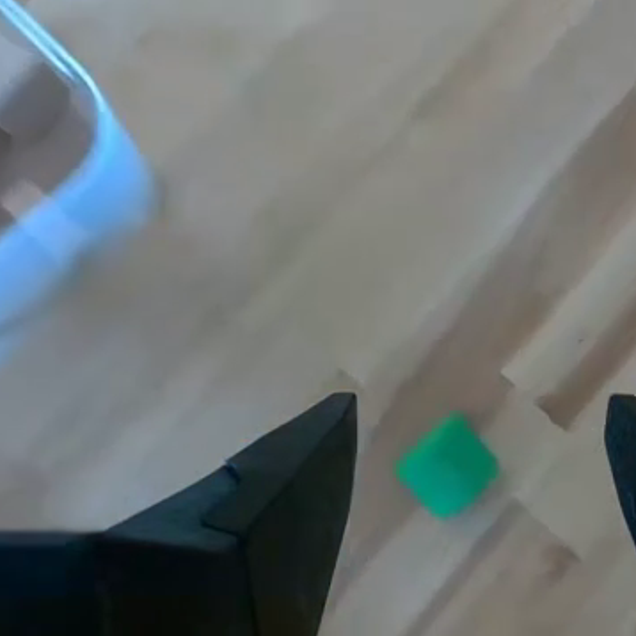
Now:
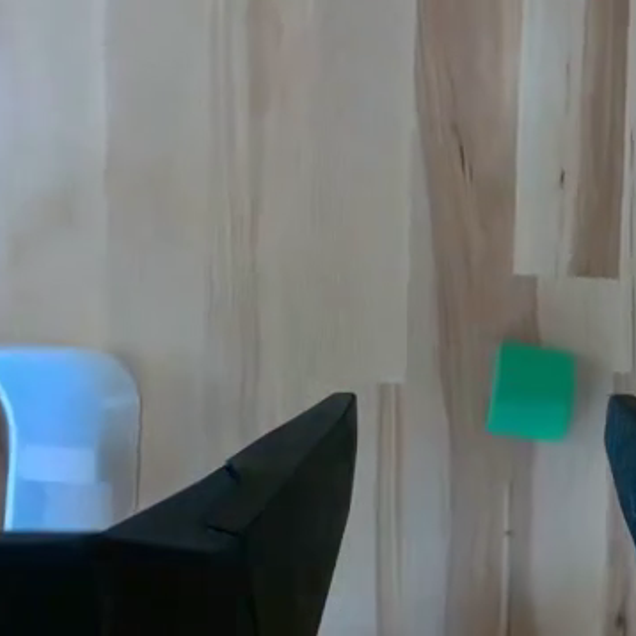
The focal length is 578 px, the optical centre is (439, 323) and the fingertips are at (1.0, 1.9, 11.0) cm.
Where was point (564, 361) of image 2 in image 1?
[489, 459]
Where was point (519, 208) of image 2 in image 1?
[541, 330]
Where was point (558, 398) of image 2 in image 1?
[471, 483]
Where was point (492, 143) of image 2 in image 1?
[563, 269]
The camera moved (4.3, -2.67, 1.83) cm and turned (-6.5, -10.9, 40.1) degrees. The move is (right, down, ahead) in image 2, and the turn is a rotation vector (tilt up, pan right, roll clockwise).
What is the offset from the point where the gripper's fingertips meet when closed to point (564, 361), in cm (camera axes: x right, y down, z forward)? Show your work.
Same point in image 1: (489, 459)
Lens distortion: small
Corrected for the turn = (489, 459) rotated by (6.5, 10.9, -40.1) degrees = (650, 297)
Parallax in x = 650 - 564 = 86 px
Pixels from centre = 650 - 439 = 211 px
Depth = (focal length * move right - pixels from centre * move ahead) / parallax = (578 * 4.3 - 211 * 1.83) / 86 = (2485.4 - 386.13) / 86 = 2099.27 / 86 = 24.4 cm
Right of the camera = (x - centre x) * depth / focal length = (564 - 439) * 24.4 / 578 = 5.3 cm
Down from the camera = (y - centre y) * depth / focal length = (361 - 323) * 24.4 / 578 = 1.6 cm
Offset = (right, down, depth) - fingertips = (5.3, 1.6, 24.4) - (1.0, 1.9, 11.0) = (4.3, -0.3, 13.4) cm
Would the fingertips close on that exact spot? no
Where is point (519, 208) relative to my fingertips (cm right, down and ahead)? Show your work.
Same point in image 1: (541, 330)
Lens distortion: small
Corrected for the turn = (541, 330) rotated by (6.5, 10.9, -40.1) degrees = (609, 158)
Parallax in x = 609 - 519 = 90 px
Pixels from centre = 609 - 439 = 170 px
Depth = (focal length * move right - pixels from centre * move ahead) / parallax = (578 * 4.3 - 170 * 1.83) / 90 = (2485.4 - 311.1) / 90 = 2174.3 / 90 = 24.2 cm
Right of the camera = (x - centre x) * depth / focal length = (519 - 439) * 24.2 / 578 = 3.3 cm
Down from the camera = (y - centre y) * depth / focal length = (208 - 323) * 24.2 / 578 = -4.8 cm
Offset = (right, down, depth) - fingertips = (3.3, -4.8, 24.2) - (1.0, 1.9, 11.0) = (2.3, -6.7, 13.2) cm
Would the fingertips close on that exact spot? no
